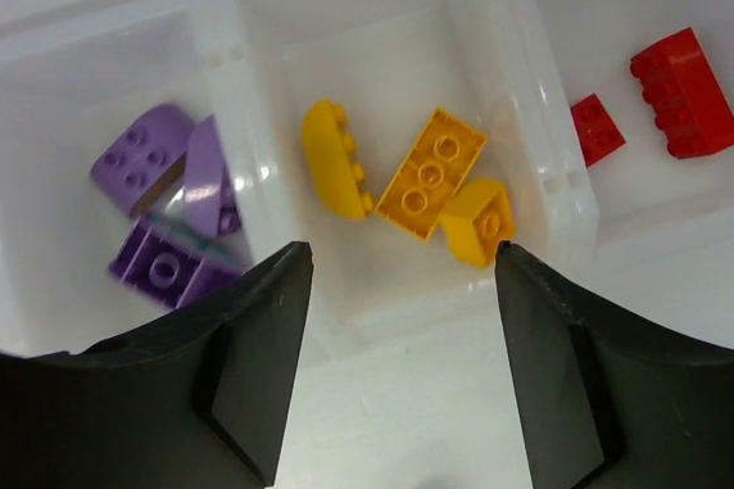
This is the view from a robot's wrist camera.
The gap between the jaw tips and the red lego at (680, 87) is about 19 cm.
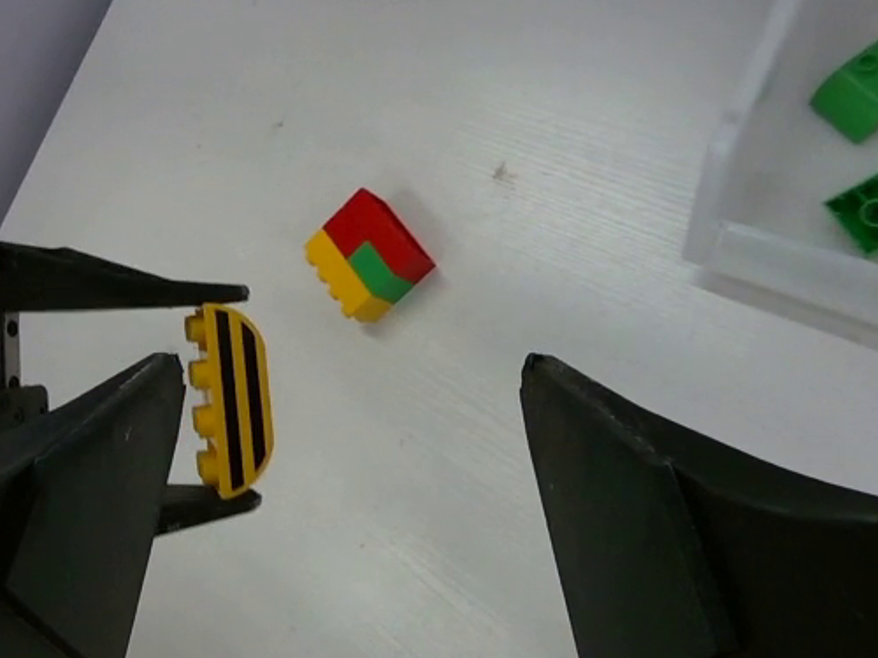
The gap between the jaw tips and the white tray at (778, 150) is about 31 cm.
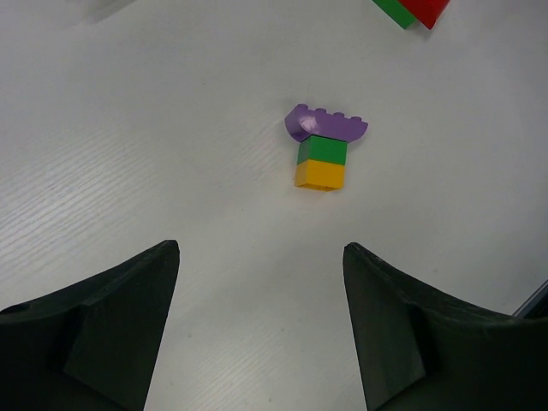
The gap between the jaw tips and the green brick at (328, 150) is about 14 cm.
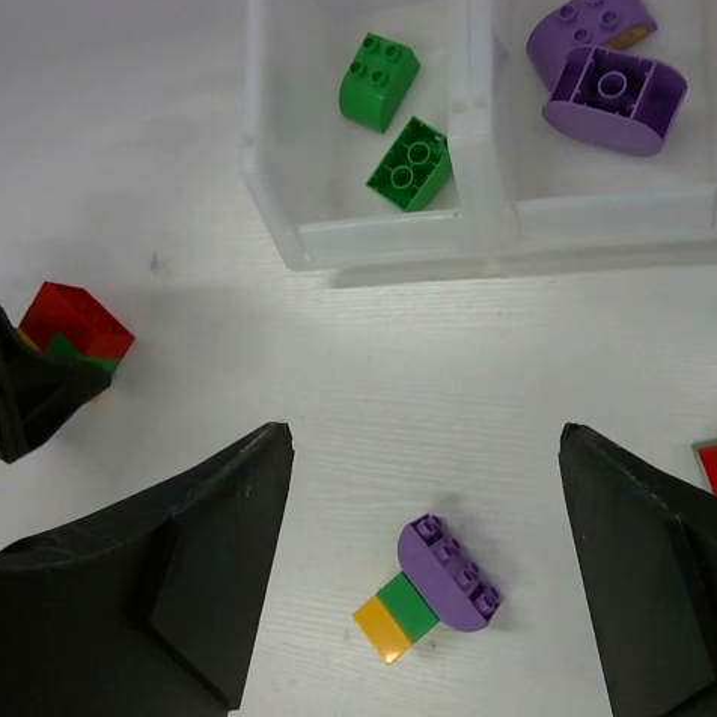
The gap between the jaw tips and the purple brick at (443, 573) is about 17 cm.
